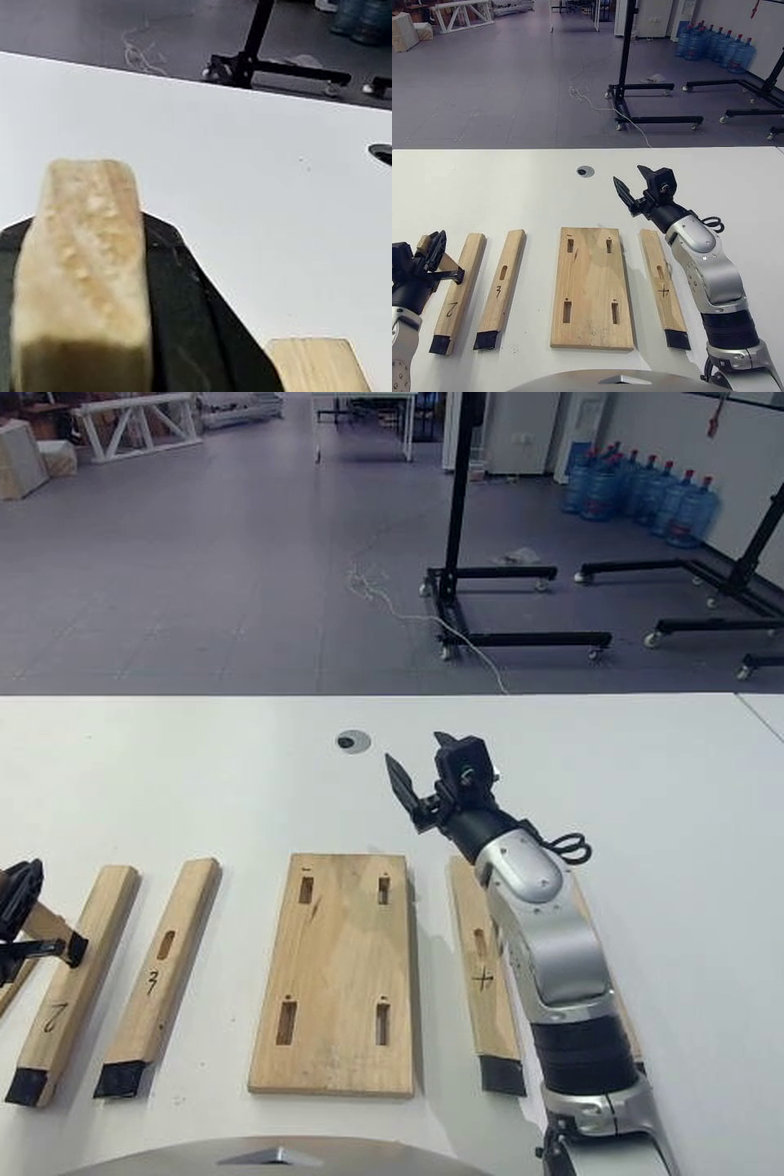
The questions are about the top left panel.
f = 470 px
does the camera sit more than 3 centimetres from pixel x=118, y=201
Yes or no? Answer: yes
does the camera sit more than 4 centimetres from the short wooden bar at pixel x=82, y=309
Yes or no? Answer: yes
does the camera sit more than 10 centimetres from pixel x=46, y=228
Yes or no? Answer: no
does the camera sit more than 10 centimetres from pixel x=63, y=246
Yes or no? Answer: no
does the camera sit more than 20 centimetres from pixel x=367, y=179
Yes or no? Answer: yes
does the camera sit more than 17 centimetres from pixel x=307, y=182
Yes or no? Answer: yes
